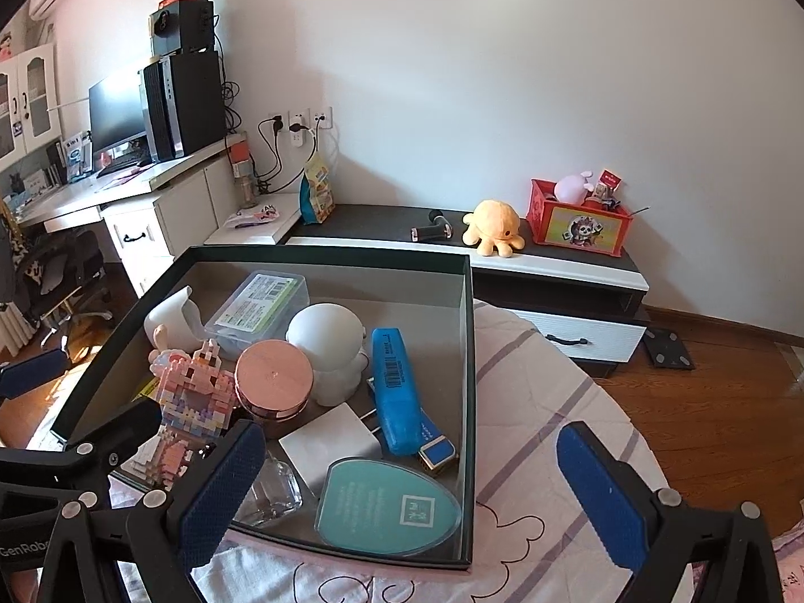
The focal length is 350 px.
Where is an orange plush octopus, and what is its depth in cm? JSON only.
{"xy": [495, 227], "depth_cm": 96.0}
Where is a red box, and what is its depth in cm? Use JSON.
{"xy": [580, 219], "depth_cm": 97.2}
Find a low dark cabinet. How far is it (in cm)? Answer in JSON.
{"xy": [557, 264], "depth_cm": 96.9}
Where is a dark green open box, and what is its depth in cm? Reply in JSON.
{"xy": [468, 391], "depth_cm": 18.6}
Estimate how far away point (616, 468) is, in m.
0.076
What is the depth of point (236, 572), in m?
0.144
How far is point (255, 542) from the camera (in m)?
0.129
